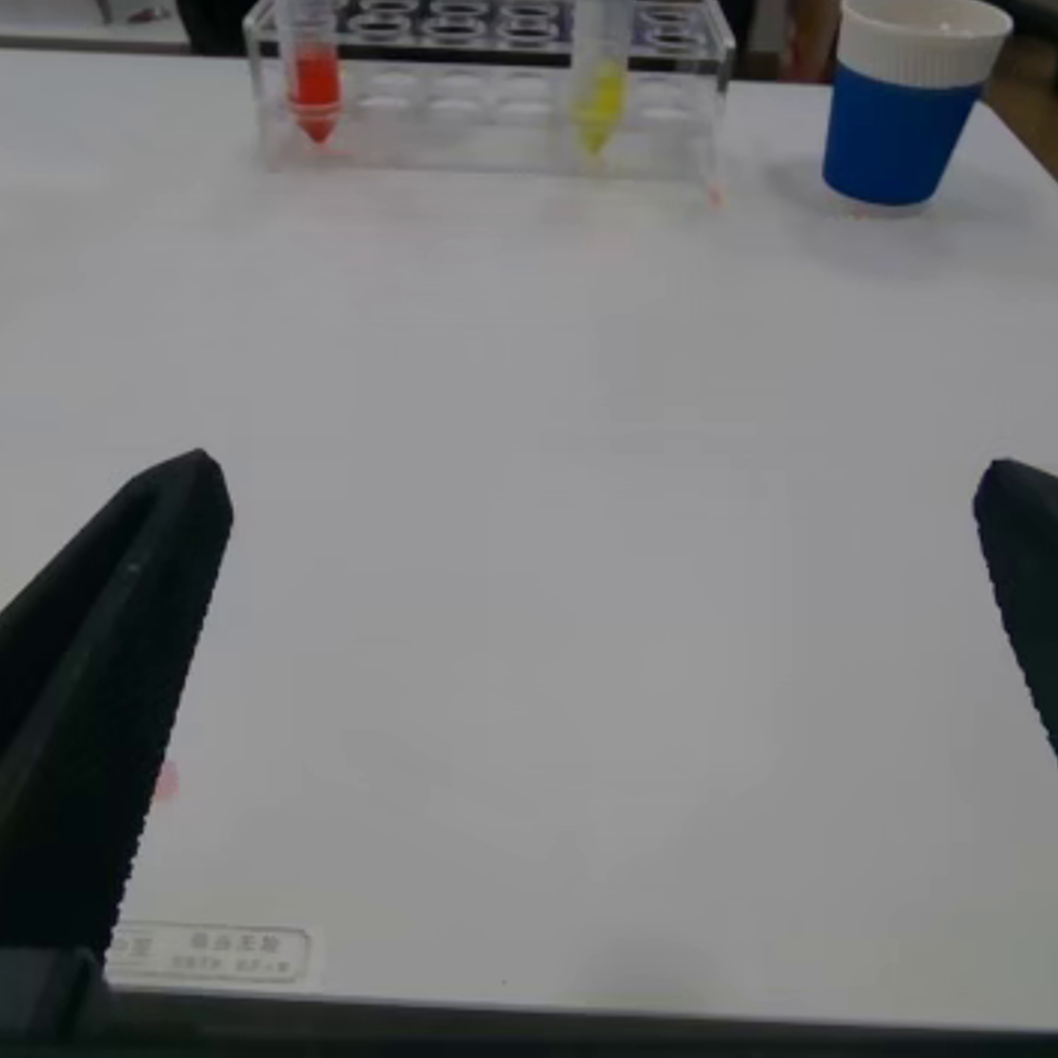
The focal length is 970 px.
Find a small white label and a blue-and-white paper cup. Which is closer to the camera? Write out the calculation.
Small white label: pixel (162, 951), depth ≈ 21.1 cm
Blue-and-white paper cup: pixel (919, 43), depth ≈ 43.1 cm
Depths: 21.1 < 43.1
Closer to the camera: small white label
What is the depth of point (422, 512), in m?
0.320
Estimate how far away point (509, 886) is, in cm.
22.5
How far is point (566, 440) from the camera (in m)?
0.350
